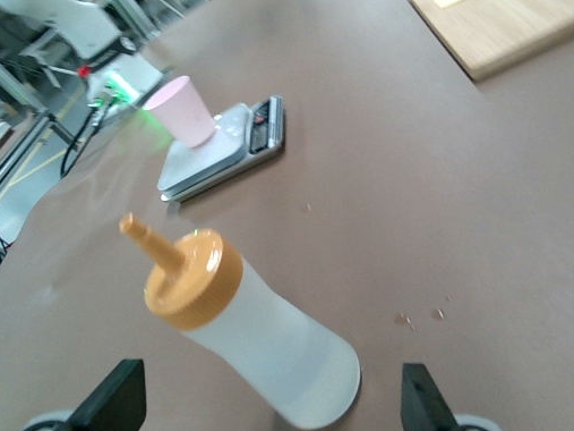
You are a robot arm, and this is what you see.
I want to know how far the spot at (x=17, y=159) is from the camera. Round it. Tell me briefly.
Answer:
175cm.
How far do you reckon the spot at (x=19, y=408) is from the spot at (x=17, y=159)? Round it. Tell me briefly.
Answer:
Estimated: 152cm.
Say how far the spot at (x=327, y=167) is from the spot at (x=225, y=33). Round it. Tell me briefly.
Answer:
About 84cm apart.
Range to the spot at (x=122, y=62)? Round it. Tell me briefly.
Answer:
Its depth is about 113cm.
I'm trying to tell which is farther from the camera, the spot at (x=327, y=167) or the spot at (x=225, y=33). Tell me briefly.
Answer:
Probably the spot at (x=225, y=33).
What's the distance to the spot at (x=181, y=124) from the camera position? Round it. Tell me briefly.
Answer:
The spot at (x=181, y=124) sits about 62cm away.
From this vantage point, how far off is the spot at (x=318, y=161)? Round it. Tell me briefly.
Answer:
Its depth is about 53cm.
